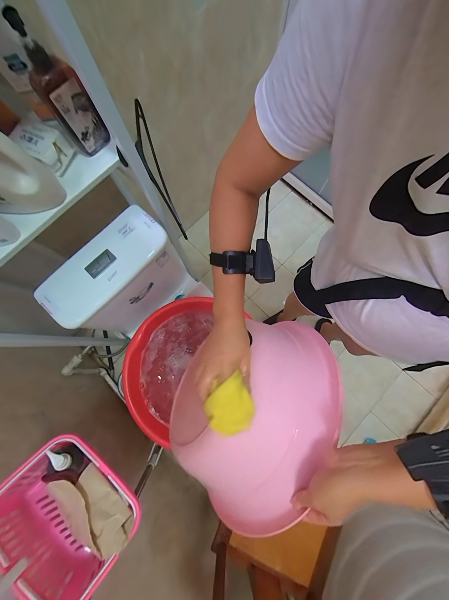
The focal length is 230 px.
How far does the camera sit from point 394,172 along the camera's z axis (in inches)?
8.13

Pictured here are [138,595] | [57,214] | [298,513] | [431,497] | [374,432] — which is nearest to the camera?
[431,497]

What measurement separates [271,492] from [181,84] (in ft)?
4.045

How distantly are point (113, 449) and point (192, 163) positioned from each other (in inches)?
56.92

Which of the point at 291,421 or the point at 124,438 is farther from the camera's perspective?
the point at 124,438

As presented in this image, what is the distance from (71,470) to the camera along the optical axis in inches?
20.07

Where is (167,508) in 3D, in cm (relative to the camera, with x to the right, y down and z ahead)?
(-23.4, 86.0, 93.4)

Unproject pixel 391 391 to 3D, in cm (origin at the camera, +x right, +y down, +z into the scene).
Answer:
(93.7, 51.6, 126.8)

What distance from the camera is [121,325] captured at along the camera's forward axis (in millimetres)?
813

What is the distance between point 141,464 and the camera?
102.1 centimetres

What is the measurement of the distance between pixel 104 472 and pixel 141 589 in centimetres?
44.2

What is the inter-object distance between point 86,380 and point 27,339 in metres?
0.594

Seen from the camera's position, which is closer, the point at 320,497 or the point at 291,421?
the point at 320,497

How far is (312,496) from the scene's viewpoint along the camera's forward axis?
32.8 cm

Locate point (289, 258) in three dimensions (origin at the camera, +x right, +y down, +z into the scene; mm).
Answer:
(425, -266, 1465)

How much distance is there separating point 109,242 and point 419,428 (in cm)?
169.0

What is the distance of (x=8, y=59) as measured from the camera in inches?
14.22

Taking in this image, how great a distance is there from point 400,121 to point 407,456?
32.5 cm

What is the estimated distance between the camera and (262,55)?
40.50 inches

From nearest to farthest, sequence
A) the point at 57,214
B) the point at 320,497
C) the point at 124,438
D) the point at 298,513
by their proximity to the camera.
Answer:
the point at 320,497, the point at 298,513, the point at 57,214, the point at 124,438

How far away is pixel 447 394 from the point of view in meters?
1.187

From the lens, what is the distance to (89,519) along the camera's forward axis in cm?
48.5
